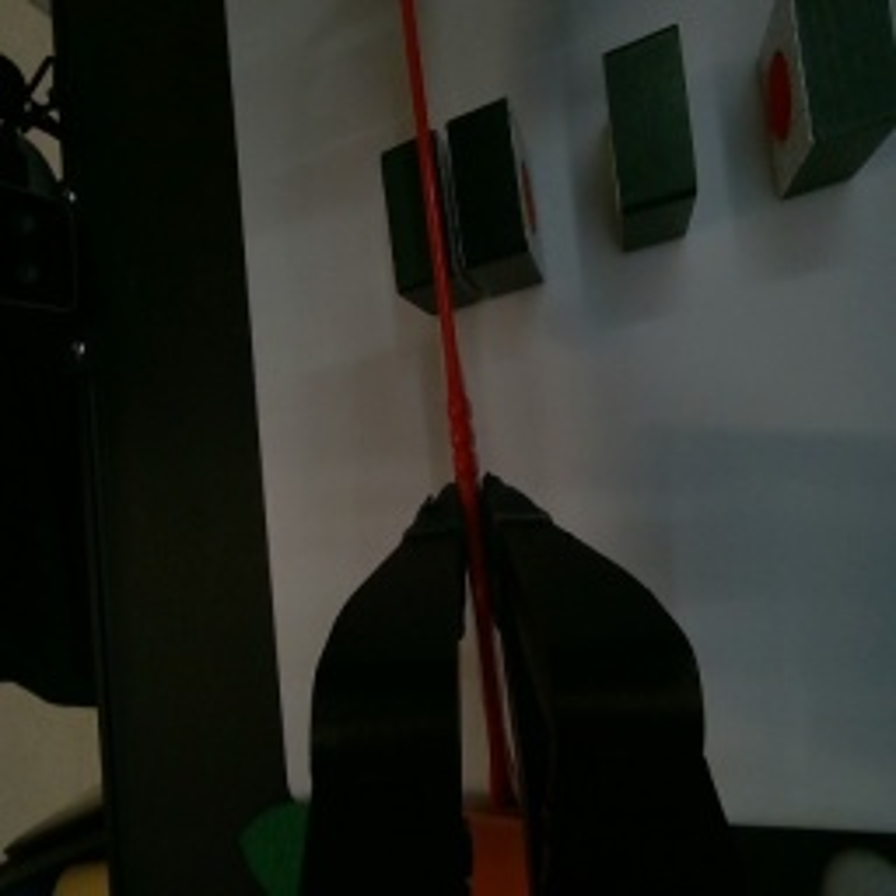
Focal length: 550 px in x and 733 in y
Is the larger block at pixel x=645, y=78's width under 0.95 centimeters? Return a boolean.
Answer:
False
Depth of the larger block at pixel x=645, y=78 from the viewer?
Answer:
15.3 centimeters, roughly.
